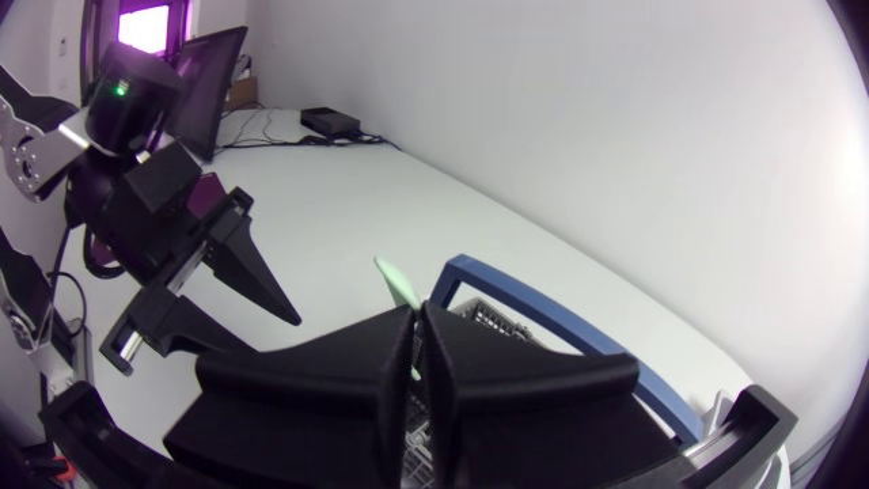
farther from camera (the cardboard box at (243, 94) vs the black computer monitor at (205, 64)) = cardboard box
